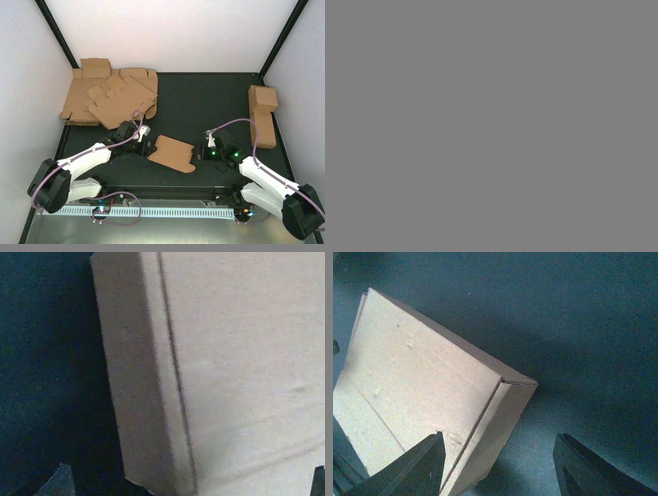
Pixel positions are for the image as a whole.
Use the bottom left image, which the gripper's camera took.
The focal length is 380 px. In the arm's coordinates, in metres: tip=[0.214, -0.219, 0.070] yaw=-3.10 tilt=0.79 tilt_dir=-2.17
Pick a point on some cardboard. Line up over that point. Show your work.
Cardboard: pixel (287, 375)
Going straight down, the gripper lands at: (157, 479)
Gap right in the image: about 0.046 m
Gap up in the image: about 0.033 m
Image right, in the arm's axes = (cos(yaw), sin(yaw)) = (cos(-3.10), sin(-3.10)) = (-0.999, -0.042)
Image up, in the arm's axes = (-sin(yaw), cos(yaw)) = (0.042, -0.999)
Move = gap right * image right + gap up * image up = 0.046 * (-0.999, -0.042) + 0.033 * (0.042, -0.999) = (-0.045, -0.035) m
Target = tip + move = (0.214, -0.219) + (-0.045, -0.035) = (0.169, -0.254) m
Distance to move = sqrt((-0.045)^2 + (-0.035)^2) = 0.057 m
Already lined up (within 0.02 m)? 0.057 >= 0.02, so no
